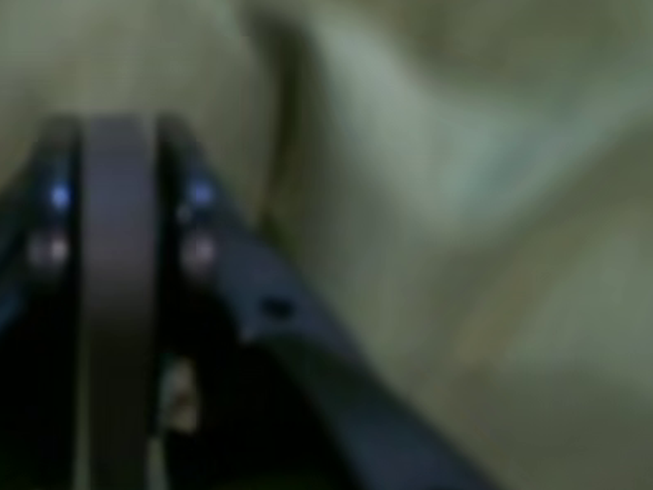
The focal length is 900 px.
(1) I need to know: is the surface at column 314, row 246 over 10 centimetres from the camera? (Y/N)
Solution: Y
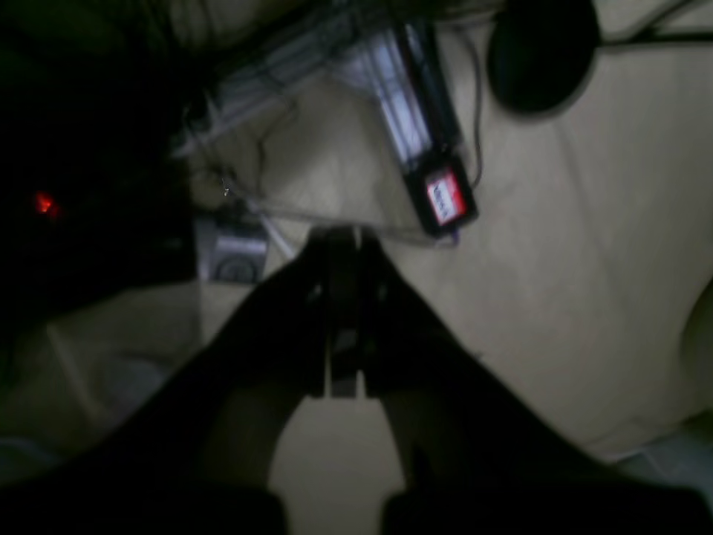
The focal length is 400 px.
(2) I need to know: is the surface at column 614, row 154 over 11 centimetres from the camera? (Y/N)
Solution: Y
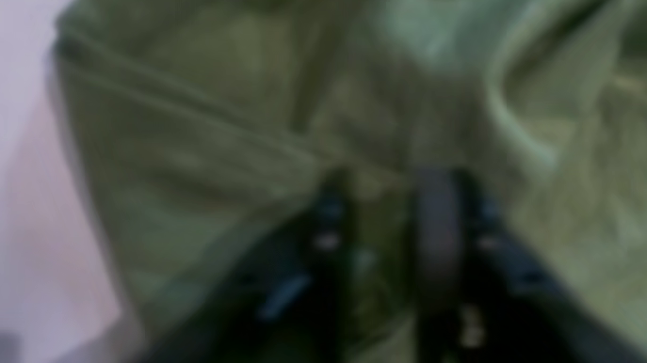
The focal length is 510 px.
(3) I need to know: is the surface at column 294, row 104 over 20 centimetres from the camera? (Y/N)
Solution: N
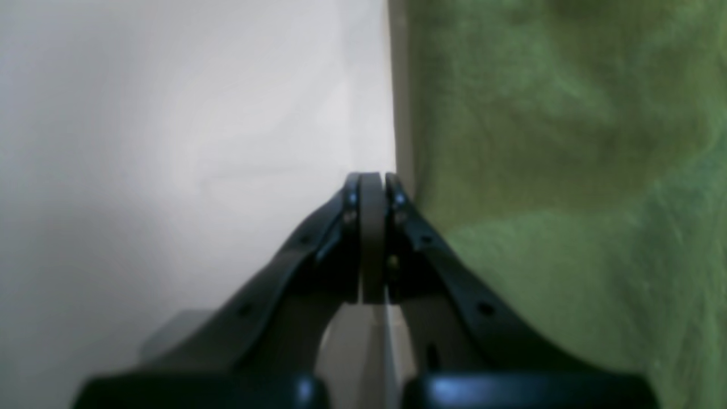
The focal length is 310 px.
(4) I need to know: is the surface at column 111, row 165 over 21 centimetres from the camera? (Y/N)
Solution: N
